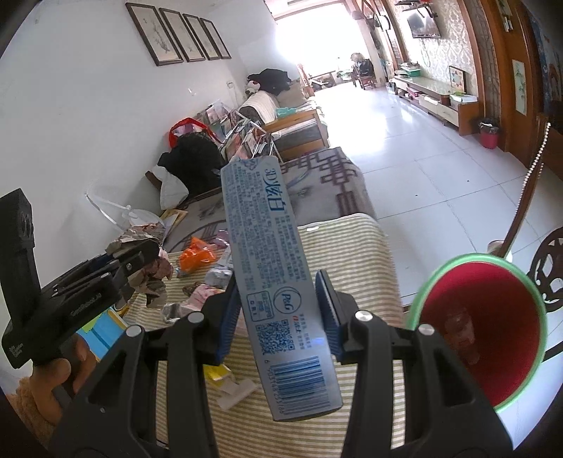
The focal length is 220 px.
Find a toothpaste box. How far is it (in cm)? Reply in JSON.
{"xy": [280, 305], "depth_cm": 9.7}
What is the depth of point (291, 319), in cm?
9.4
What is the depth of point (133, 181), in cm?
86.5
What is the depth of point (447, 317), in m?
0.275
